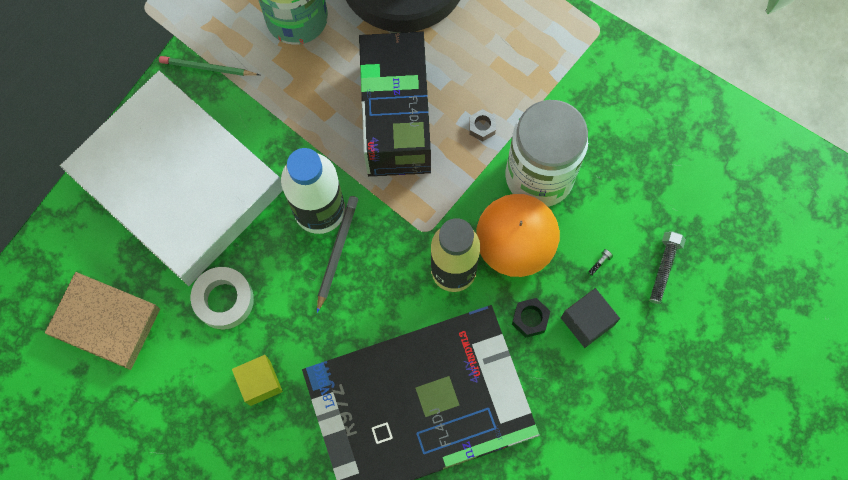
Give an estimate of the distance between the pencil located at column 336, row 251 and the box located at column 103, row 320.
about 22.9 cm
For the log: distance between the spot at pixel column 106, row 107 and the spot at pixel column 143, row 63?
about 10.0 cm
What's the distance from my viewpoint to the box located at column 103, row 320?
about 104.3 cm
